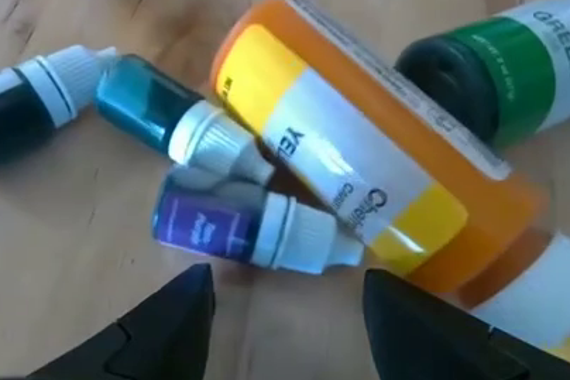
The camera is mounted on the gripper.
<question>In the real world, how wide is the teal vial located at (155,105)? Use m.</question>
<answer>About 0.017 m.</answer>
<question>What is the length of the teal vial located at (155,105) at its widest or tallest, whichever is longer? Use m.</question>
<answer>About 0.051 m.</answer>
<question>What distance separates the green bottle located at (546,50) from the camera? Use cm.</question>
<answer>About 11.0 cm.</answer>
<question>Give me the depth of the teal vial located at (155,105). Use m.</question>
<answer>About 0.112 m.</answer>
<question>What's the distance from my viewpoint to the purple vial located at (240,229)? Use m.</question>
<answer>About 0.100 m.</answer>
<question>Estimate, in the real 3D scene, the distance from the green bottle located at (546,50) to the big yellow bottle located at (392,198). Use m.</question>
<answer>About 0.059 m.</answer>
